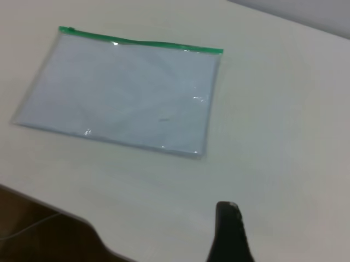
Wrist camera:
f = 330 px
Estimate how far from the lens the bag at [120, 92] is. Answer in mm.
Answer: 588
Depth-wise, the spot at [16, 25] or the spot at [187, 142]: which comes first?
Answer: spot at [187, 142]
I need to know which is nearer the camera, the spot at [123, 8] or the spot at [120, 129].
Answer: spot at [120, 129]
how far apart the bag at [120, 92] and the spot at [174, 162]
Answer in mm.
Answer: 165
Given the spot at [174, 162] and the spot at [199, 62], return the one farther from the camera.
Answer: spot at [199, 62]
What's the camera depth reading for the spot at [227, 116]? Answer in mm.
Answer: 579
